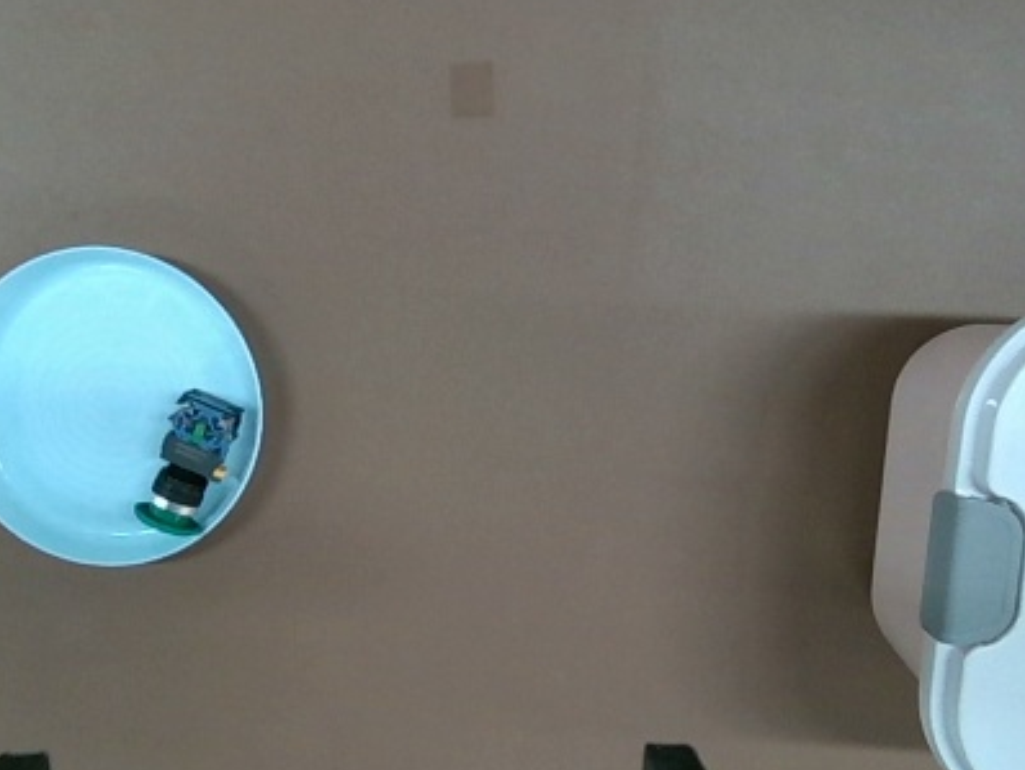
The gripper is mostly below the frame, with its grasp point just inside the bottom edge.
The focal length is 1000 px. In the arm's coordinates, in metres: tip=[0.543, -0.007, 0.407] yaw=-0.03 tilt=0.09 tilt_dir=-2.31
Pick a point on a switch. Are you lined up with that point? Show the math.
Switch: at (191, 459)
Spot straight below the gripper: (440, 386)
Error right in the picture ≈ -0.138 m
Error up in the picture ≈ -0.036 m
Picture right, in the arm's axes = (cos(yaw), sin(yaw)) = (cos(-0.03), sin(-0.03)) = (1.000, -0.030)
Picture up, in the arm's axes = (-sin(yaw), cos(yaw)) = (0.030, 1.000)
Move = error right × picture right + error up × picture up = -0.138 × (1.000, -0.030) + (-0.036) × (0.030, 1.000) = (-0.139, -0.032) m
Goal = tip + move = (0.543, -0.007) + (-0.139, -0.032) = (0.404, -0.039) m
Distance to move = √((-0.139)² + (-0.032)²) = 0.143 m
Lined up (within 0.02 m)? 0.143 ≥ 0.02, so no
